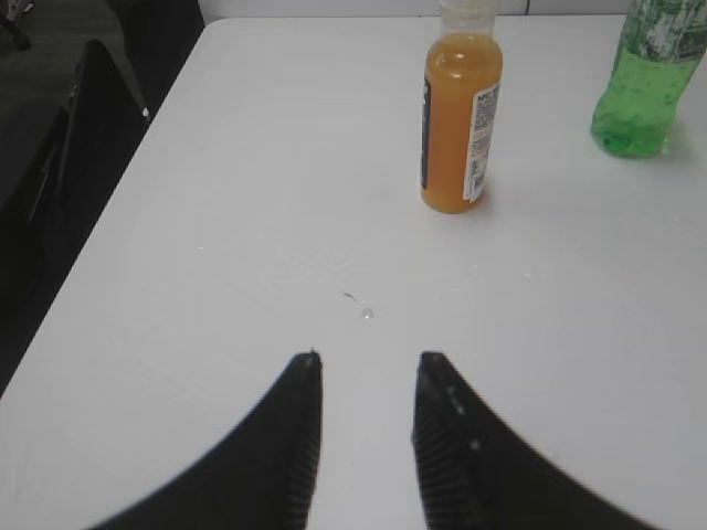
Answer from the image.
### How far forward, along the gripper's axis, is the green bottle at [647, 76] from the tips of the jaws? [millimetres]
332

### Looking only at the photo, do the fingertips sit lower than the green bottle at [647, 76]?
yes

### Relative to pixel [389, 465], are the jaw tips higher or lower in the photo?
higher

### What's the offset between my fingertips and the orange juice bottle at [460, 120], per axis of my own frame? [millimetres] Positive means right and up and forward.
67, 25, 276

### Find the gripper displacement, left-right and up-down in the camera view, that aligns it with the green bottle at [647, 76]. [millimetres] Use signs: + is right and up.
215, 50

